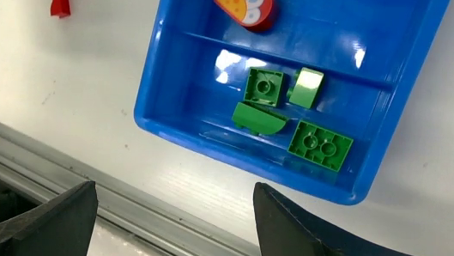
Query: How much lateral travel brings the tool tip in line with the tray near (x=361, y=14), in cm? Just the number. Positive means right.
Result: 15.5
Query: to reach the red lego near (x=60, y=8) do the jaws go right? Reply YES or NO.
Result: NO
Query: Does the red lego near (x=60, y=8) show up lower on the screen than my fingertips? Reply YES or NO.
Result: NO
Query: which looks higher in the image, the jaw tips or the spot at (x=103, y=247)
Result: the jaw tips
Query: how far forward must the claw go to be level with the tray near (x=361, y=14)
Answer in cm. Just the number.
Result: 19.2
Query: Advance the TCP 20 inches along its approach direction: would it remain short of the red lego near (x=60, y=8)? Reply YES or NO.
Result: NO
